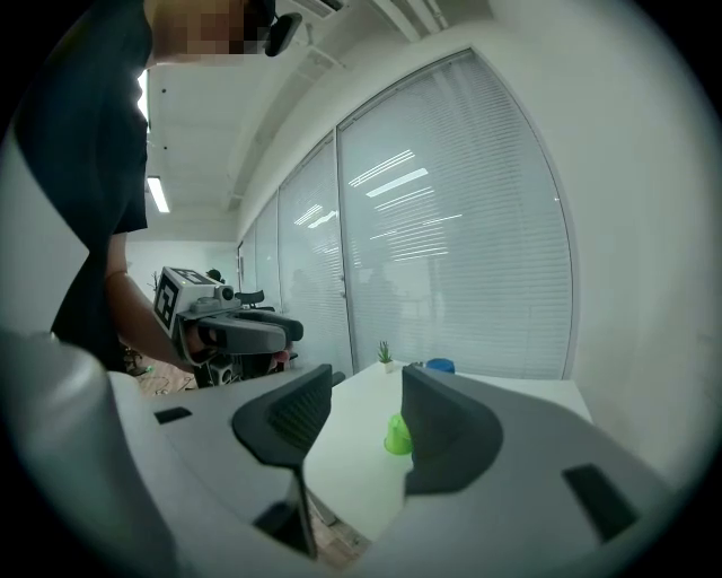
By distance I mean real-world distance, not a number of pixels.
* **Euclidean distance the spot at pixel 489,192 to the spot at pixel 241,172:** 3.854 m
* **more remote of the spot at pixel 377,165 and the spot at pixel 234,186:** the spot at pixel 234,186
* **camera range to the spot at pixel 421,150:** 0.658 m
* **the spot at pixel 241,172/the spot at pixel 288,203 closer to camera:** the spot at pixel 288,203
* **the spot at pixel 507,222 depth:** 0.485 m
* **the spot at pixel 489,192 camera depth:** 0.509 m
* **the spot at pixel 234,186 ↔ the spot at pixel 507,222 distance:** 4.268 m
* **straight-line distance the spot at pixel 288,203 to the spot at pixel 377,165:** 1.103 m
